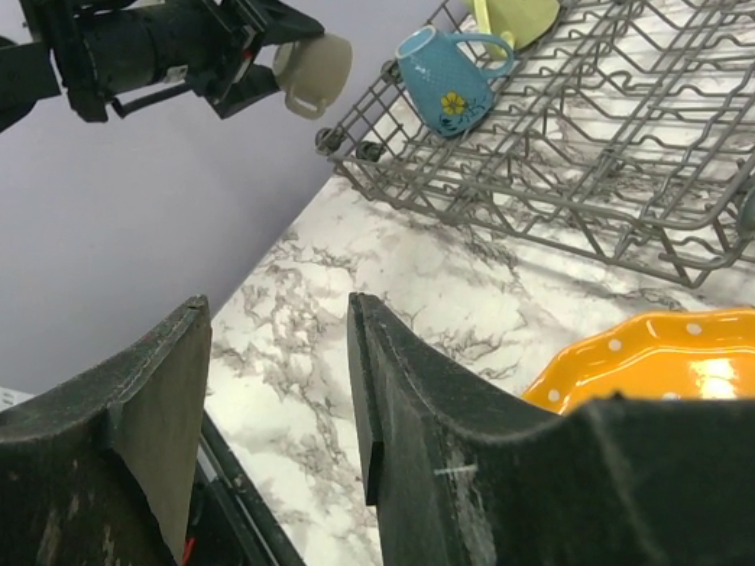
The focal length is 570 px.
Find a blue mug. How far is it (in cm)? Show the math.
Position in the image: (449, 90)
Edge pixels: (415, 32), (491, 107)
Apparent size = √((491 - 415)² + (107 - 32)²) = 107 px
Physical size ≈ 11.8 cm
Distance from the camera = focal length · physical size / apparent size = 570 · 11.8 / 107 = 62.9 cm
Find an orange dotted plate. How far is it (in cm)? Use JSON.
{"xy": [657, 355], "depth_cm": 31.7}
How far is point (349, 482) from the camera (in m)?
0.46
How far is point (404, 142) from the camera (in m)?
0.72
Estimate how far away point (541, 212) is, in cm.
48.9
